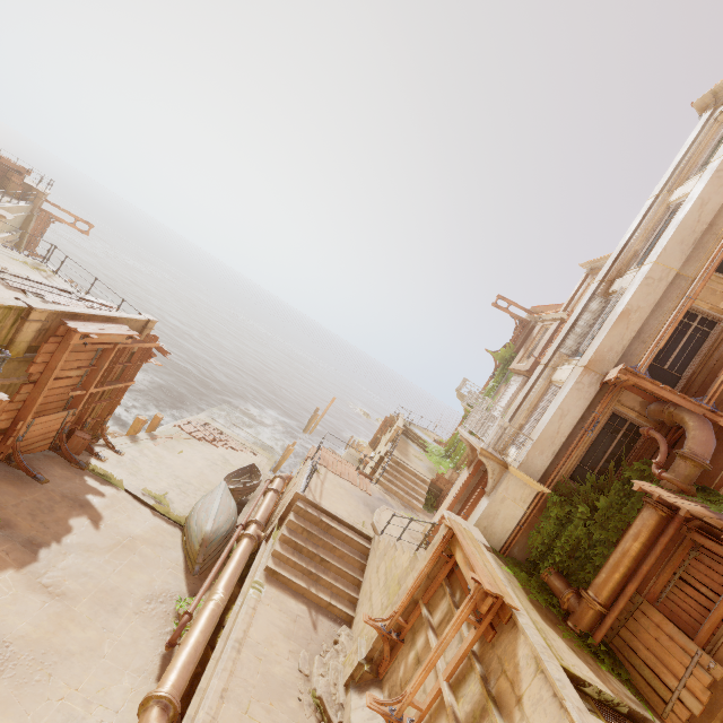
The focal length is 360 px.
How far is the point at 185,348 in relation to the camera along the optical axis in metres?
47.0

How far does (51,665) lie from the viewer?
6840 millimetres

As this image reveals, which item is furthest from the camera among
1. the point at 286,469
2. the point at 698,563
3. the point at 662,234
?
the point at 286,469

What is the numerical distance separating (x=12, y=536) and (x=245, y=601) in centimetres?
571

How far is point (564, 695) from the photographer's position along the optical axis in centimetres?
423

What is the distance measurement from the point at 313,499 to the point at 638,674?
920cm

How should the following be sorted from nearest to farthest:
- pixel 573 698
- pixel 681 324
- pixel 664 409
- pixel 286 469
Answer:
pixel 573 698, pixel 664 409, pixel 681 324, pixel 286 469

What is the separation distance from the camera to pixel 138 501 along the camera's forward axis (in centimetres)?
1276

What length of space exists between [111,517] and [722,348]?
18.7 m

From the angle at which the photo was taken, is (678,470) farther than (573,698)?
Yes

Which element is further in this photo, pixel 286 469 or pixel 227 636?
pixel 286 469

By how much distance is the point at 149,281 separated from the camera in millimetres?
76062

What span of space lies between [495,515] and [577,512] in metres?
2.29

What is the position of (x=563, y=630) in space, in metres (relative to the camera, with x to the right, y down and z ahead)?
(4.72, 6.31, 8.46)

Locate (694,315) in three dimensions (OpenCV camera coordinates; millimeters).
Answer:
(10224, -1406, 11109)

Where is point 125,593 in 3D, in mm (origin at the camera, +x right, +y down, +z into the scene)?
(-5956, 5870, 9141)

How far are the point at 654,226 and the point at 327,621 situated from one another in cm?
1715

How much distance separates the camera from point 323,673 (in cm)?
802

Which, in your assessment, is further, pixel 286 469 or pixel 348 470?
pixel 286 469

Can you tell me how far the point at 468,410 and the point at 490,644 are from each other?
1999cm

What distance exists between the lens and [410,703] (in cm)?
586

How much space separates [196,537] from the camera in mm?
11539

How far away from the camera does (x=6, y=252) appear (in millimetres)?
15414
